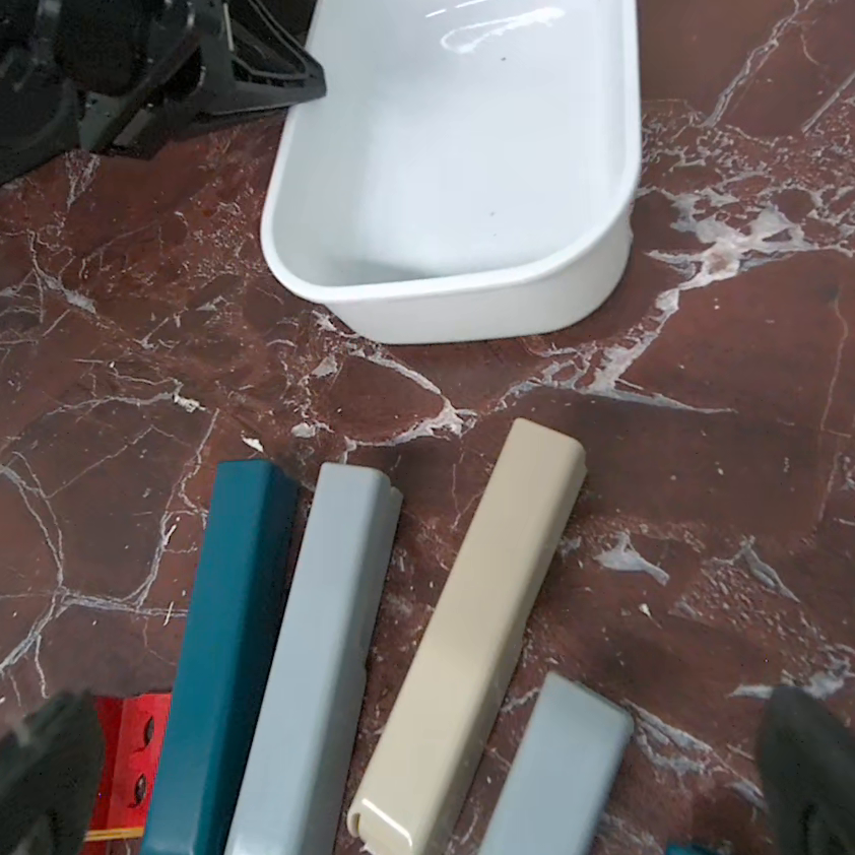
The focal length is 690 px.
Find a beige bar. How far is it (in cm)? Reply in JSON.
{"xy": [421, 766], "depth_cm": 21.9}
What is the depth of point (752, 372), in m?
0.27
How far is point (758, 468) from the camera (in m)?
0.25
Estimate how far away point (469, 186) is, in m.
0.35
